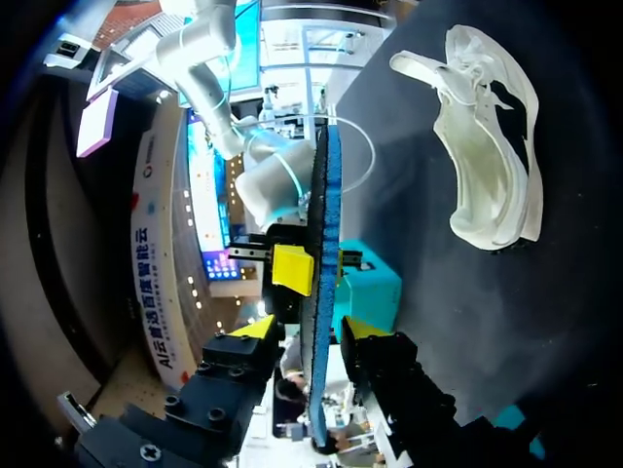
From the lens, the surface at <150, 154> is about 4.351 m away.
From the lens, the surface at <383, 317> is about 0.510 m away.
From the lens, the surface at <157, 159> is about 4.459 m away.
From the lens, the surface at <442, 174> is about 0.298 m away.
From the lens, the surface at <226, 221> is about 6.827 m away.
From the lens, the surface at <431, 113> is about 0.282 m away.
